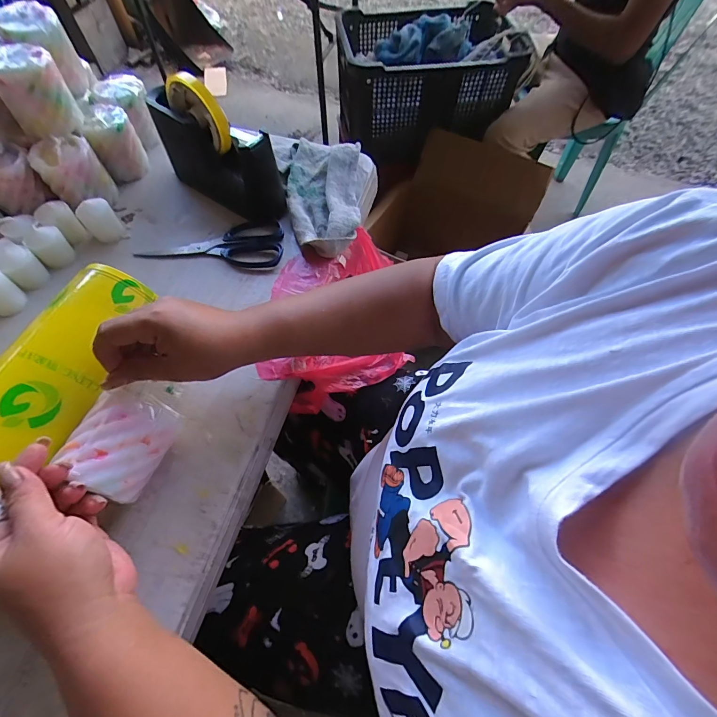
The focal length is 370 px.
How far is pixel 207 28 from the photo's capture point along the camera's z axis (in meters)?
2.043

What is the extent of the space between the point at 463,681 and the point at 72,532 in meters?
0.231

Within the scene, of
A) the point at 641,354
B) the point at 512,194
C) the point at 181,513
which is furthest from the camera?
the point at 512,194

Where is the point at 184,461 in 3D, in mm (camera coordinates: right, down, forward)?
(-160, 95, 341)

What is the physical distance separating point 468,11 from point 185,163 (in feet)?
3.873

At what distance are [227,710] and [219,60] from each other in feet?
9.543

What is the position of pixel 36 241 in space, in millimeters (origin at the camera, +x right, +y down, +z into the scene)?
(-374, -136, 428)

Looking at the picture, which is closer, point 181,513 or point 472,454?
point 472,454

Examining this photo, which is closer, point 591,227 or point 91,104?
point 591,227

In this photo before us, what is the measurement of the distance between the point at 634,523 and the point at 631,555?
13 mm

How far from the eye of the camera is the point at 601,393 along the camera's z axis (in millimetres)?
183

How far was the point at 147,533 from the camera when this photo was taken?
313 millimetres

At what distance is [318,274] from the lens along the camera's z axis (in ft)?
1.478

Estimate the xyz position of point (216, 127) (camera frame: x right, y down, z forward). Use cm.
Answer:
(-16.5, -26.8, 42.9)

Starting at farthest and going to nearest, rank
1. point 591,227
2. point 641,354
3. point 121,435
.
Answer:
point 121,435 → point 591,227 → point 641,354

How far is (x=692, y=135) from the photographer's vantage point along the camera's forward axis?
1906 millimetres

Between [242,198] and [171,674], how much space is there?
1.611 feet

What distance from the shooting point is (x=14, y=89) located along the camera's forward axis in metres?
0.410

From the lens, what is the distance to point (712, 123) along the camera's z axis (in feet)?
6.373

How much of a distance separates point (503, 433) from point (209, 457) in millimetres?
263

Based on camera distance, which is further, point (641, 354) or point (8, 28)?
point (8, 28)

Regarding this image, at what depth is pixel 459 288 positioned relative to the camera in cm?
31.7

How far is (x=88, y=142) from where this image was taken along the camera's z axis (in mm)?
464
